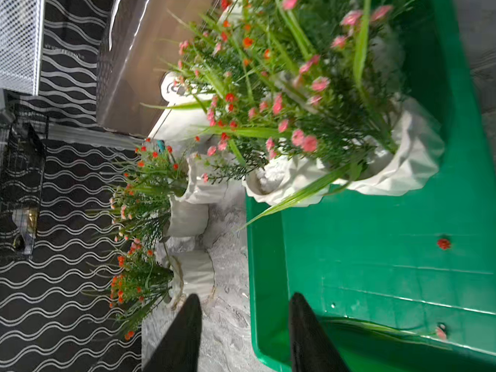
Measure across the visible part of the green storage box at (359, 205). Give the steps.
Actual span ≈ 24.3 cm
Opposite edges: (248, 235), (494, 171)
Span in the image = √((494 − 248)² + (235 − 171)²) = 254 px
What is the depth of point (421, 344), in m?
0.23
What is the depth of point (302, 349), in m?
0.07
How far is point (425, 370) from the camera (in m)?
0.22
